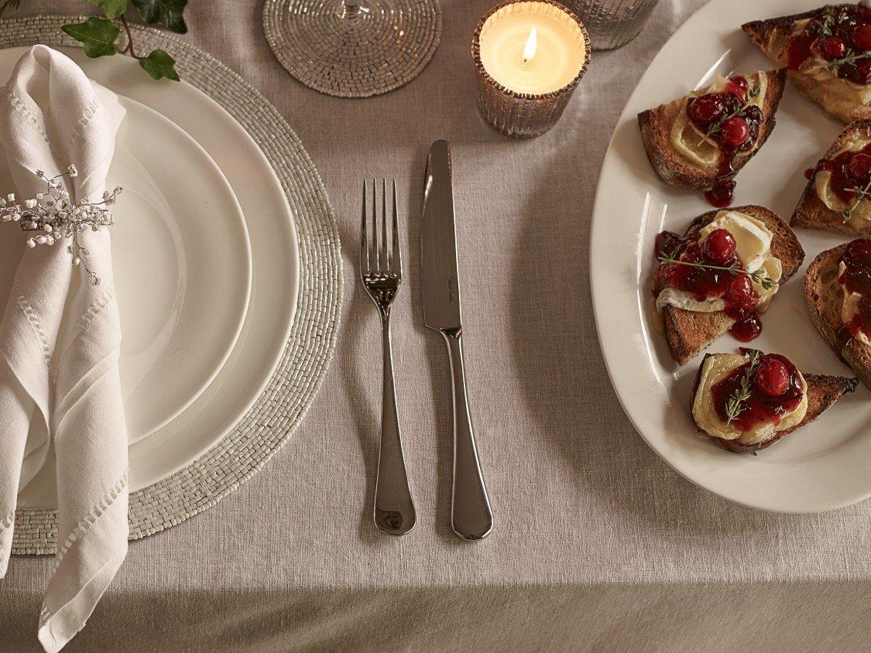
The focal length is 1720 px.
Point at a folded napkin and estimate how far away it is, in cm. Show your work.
Pixel: (56, 360)
Edges: (51, 652), (60, 55)
Size in the image = √((60 - 51)² + (652 - 55)²) = 597 px
Physical size ≈ 30.3 cm
Depth = focal length · physical size / size in the image = 1720 · 30.3 / 597 = 87.3 cm
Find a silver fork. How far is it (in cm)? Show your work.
Pixel: (385, 294)
Edges: (375, 180), (394, 532)
Size in the image = √((394 - 375)² + (532 - 180)²) = 353 px
Physical size ≈ 19.4 cm
Depth = focal length · physical size / size in the image = 1720 · 19.4 / 353 = 94.5 cm
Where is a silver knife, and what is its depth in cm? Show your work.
Pixel: (450, 326)
Edges: (431, 148), (474, 536)
Size in the image = √((474 - 431)² + (536 - 148)²) = 390 px
Physical size ≈ 21.5 cm
Depth = focal length · physical size / size in the image = 1720 · 21.5 / 390 = 94.8 cm
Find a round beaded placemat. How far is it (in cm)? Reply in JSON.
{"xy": [36, 526], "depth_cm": 88.6}
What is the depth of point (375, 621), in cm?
91.4
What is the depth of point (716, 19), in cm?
99.5
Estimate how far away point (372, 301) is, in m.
0.95
